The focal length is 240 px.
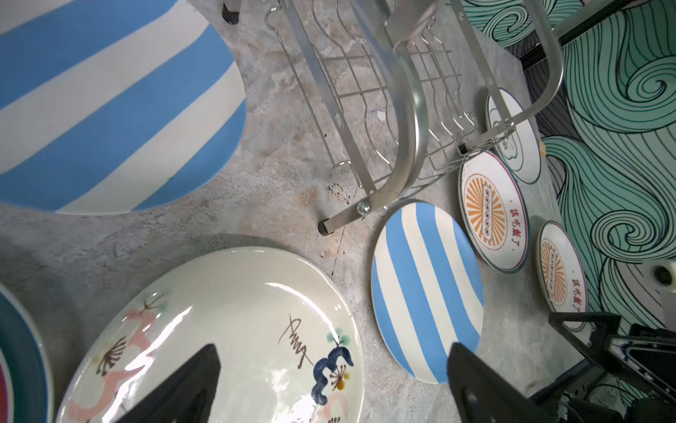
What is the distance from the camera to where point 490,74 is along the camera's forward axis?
1.140 feet

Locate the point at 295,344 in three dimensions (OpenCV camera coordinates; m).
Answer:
(-0.032, 0.102, 0.205)

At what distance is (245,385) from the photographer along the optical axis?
182 millimetres

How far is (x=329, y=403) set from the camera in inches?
8.09

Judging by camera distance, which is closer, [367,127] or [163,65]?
[163,65]

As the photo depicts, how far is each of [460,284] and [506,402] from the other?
308 mm

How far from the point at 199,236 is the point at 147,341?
7.3 centimetres

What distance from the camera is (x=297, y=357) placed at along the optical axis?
204mm

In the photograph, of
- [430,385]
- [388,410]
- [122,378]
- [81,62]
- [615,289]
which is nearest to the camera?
[122,378]

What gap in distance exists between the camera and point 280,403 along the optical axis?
0.191 meters

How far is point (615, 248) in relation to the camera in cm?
55.7

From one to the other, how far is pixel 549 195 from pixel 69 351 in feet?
2.685

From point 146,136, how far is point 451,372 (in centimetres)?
24.0

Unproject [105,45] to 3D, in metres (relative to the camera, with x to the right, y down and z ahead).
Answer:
(-0.176, -0.124, 0.183)

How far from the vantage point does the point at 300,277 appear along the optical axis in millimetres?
209

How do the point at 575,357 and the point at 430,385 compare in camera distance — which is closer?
the point at 430,385

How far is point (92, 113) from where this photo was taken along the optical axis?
17.0 cm

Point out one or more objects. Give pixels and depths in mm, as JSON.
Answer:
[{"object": "cream plate", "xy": [238, 311], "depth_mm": 189}, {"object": "sunburst plate", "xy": [492, 212], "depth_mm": 423}]
